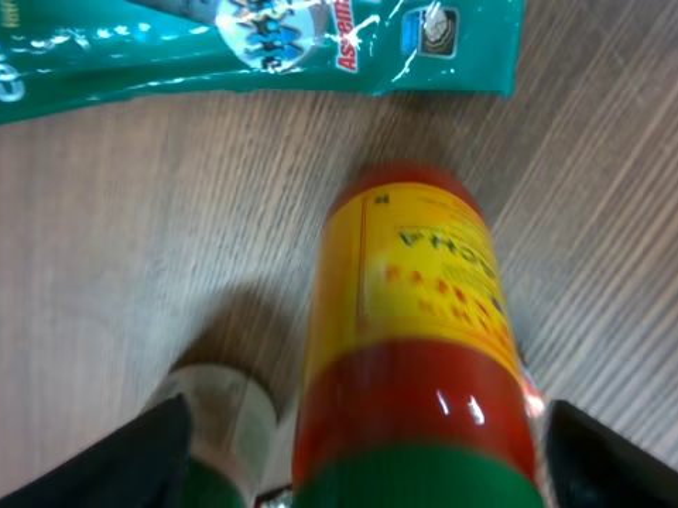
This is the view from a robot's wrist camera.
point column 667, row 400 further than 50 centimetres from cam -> no
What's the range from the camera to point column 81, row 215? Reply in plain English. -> It's about 21.6 centimetres away.
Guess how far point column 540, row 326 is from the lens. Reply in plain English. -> It's 21.3 centimetres away.
